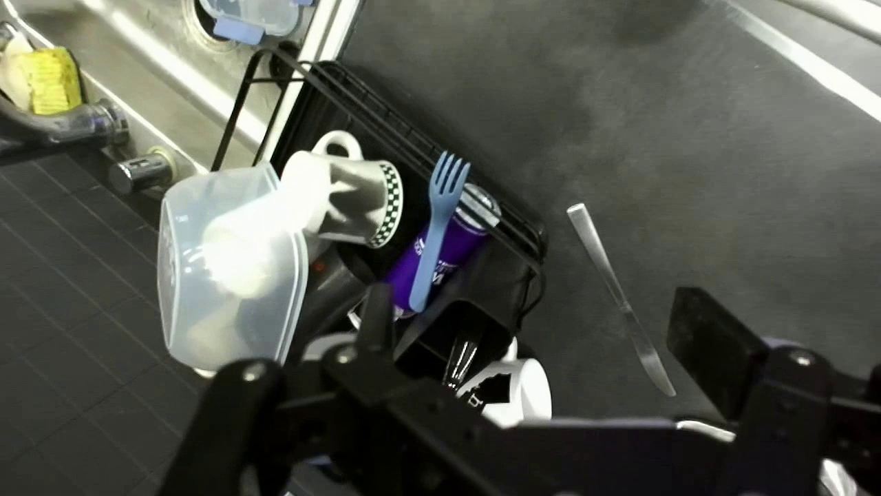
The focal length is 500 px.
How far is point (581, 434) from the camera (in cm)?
9.2
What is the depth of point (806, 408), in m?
0.090
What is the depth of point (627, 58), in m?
0.414
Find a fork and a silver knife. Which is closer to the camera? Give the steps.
Fork: at (451, 173), depth ≈ 36.9 cm
Silver knife: at (582, 222), depth ≈ 48.1 cm
Depths: 36.9 < 48.1
Answer: fork
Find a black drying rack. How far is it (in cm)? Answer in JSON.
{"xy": [338, 102], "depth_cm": 39.8}
